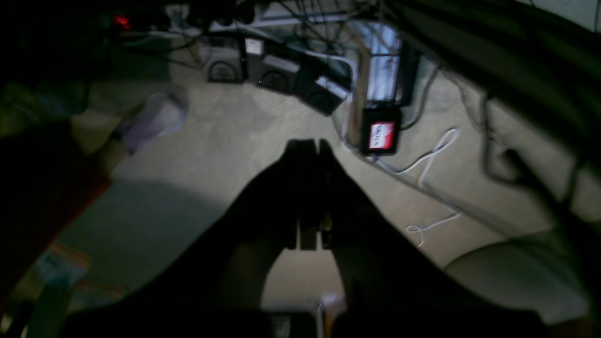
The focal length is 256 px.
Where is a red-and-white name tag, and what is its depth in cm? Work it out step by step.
Location: (381, 135)
Endpoints: (369, 135), (393, 136)
Span in the image = √((393 − 369)² + (136 − 135)²) = 24 px
True span ≈ 6.3 cm
Distance = focal length × true span / span in the image = 256 × 6.3 / 24 = 67.2 cm
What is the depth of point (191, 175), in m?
0.849
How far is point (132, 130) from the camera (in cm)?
64.7
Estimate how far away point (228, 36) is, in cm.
57.3
